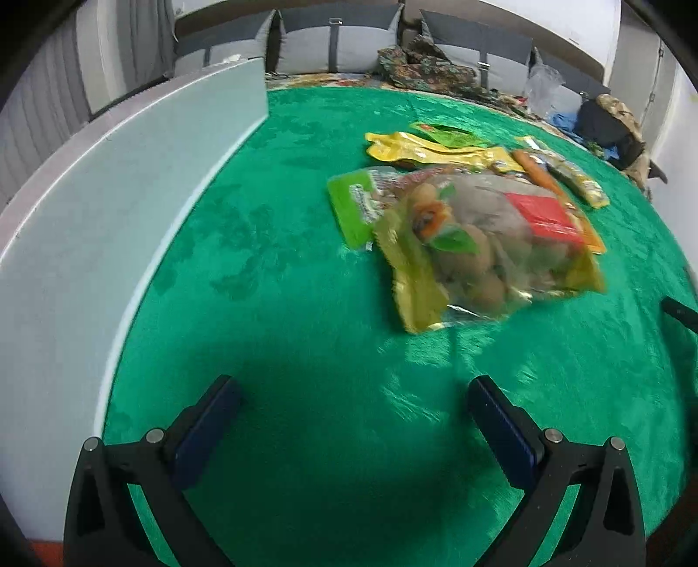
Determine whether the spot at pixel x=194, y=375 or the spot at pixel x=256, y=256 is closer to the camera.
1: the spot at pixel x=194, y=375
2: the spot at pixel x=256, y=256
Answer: 1
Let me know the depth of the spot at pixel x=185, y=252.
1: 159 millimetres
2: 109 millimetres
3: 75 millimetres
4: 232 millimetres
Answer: 1
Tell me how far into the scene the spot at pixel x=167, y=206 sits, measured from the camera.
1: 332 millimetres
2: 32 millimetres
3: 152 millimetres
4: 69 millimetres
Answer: 3
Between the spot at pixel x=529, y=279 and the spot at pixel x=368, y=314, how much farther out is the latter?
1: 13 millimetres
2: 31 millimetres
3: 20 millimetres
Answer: 2
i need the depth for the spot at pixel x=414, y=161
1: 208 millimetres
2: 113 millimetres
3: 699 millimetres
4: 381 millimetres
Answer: 1
